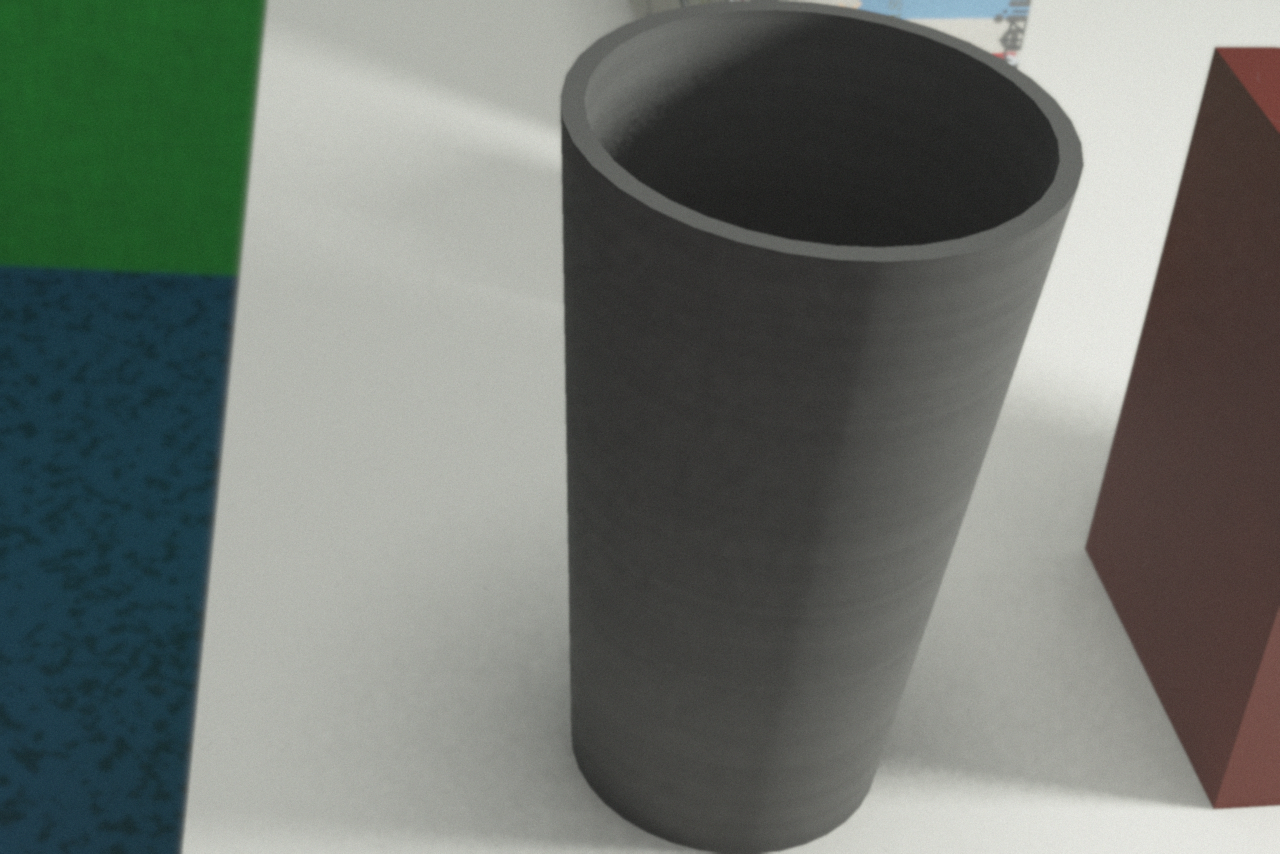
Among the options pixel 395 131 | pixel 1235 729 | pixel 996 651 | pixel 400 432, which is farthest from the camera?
pixel 395 131

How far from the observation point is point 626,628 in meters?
0.33

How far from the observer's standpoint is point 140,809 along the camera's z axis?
2.972ft

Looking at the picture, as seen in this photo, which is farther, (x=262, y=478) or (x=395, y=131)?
(x=395, y=131)

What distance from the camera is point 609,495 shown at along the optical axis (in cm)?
32.0

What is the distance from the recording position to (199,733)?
14.18 inches

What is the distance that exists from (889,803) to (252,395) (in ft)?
0.45

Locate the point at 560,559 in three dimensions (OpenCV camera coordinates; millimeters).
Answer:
(-13, 21, 401)

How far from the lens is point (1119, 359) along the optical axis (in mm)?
464

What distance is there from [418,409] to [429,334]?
0.02m

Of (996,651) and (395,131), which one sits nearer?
(996,651)

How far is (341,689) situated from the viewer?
1.216 ft

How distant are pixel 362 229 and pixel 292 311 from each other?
0.104 feet

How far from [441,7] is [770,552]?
0.27 metres

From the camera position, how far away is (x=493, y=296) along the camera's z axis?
1.513 feet

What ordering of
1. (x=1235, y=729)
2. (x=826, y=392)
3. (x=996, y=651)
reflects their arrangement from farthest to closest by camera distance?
(x=996, y=651) > (x=1235, y=729) > (x=826, y=392)

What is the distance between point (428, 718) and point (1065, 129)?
13.0cm

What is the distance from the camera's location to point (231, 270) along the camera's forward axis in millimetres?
1195

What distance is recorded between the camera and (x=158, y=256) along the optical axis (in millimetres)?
1187

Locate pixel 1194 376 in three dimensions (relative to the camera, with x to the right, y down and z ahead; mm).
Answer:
(83, -8, 371)

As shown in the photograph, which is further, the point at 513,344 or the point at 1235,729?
the point at 513,344

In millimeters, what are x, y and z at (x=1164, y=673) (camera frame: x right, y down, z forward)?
(81, 38, 384)

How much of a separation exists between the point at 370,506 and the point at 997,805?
0.11 meters
